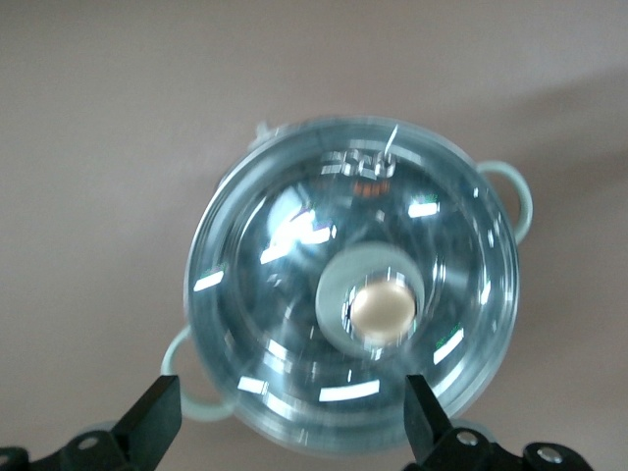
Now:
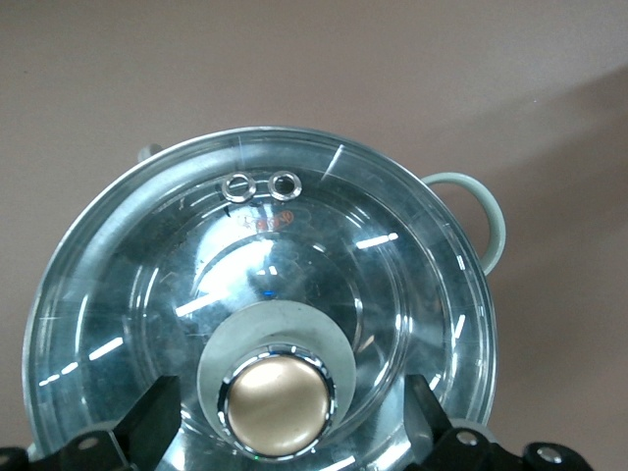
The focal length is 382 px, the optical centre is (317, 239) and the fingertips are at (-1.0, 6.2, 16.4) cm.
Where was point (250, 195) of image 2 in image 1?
[359, 167]
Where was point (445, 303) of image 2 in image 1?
[482, 260]
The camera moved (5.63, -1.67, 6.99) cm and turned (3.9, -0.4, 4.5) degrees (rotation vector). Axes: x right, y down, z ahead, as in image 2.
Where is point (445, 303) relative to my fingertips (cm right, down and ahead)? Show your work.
Same point in image 1: (482, 260)
Lens distortion: small
Without the rotation = (482, 260) rotated by (-3.9, 0.4, -4.5) degrees = (488, 273)
Shift in x = 488 - 445 = 43 px
Pixels from centre = 488 - 317 = 171 px
Depth = (focal length · move right - pixels from centre · move ahead) / shift = (382 · 5.63 - 171 · 6.99) / 43 = (2150.66 - 1195.29) / 43 = 955.37 / 43 = 22.2 cm
Right of the camera = (x - centre x) · depth / focal length = (445 - 317) · 22.2 / 382 = 7.4 cm
Down from the camera = (y - centre y) · depth / focal length = (303 - 239) · 22.2 / 382 = 3.7 cm
Offset = (right, down, depth) - fingertips = (7.4, 3.7, 22.2) - (-1.0, 6.2, 16.4) = (8.4, -2.5, 5.8) cm
Would closing now pinch that exact spot? no
